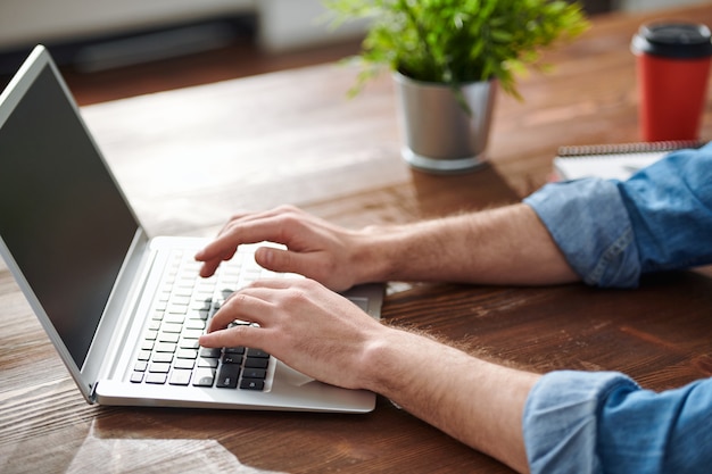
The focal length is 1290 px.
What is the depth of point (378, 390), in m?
1.143
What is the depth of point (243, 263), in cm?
131.8
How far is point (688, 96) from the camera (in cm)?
150.4
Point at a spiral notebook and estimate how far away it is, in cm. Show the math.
Position in the image: (612, 158)
Opposite edges: (554, 167), (704, 142)
Span in the image = sqrt((704 - 554)^2 + (167 - 142)^2) = 152 px
Physical span: about 17.2 cm
Distance from the camera = focal length * physical span / span in the image = 1290 * 17.2 / 152 = 146.0 cm
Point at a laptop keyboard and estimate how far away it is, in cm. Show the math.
Position in the image: (191, 322)
Opposite edges: (189, 385), (241, 247)
Span in the image = sqrt((241 - 189)^2 + (385 - 247)^2) = 147 px
Physical span: about 13.8 cm
Distance from the camera = focal length * physical span / span in the image = 1290 * 13.8 / 147 = 121.1 cm
